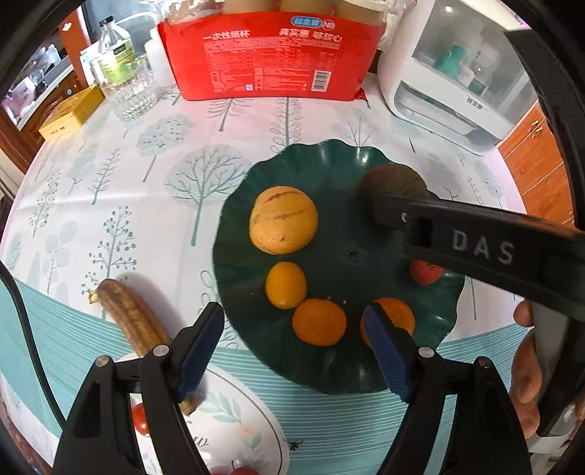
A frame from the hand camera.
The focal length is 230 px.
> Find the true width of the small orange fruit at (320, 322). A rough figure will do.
4 cm.
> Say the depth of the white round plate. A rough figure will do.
15 cm.
